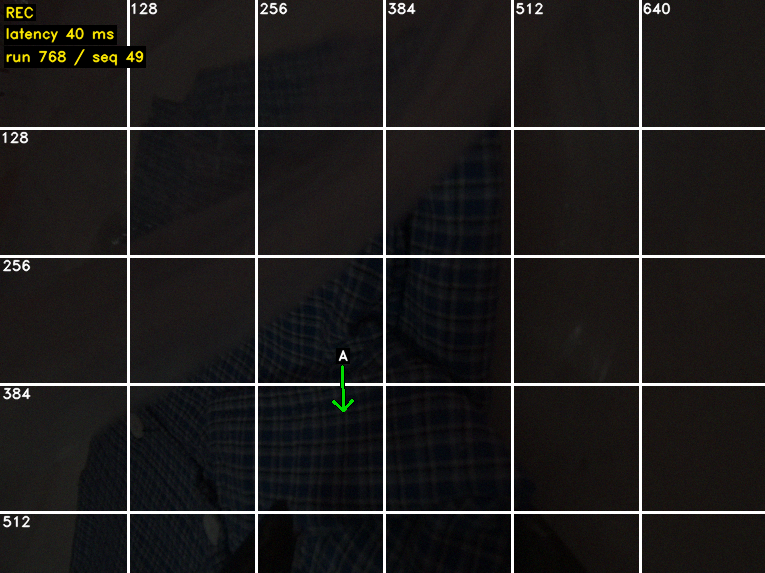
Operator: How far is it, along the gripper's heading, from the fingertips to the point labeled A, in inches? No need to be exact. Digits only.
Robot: 1
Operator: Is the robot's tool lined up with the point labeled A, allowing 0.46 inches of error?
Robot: no
